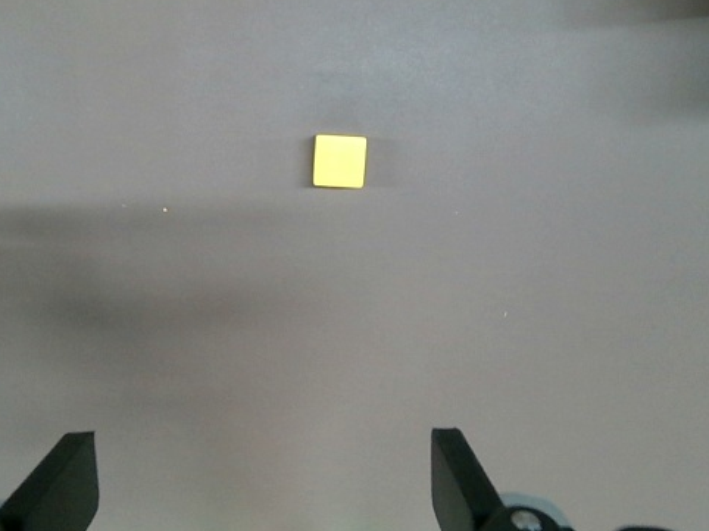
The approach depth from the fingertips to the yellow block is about 0.41 m.
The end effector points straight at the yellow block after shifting 0.05 m right and 0.09 m up.
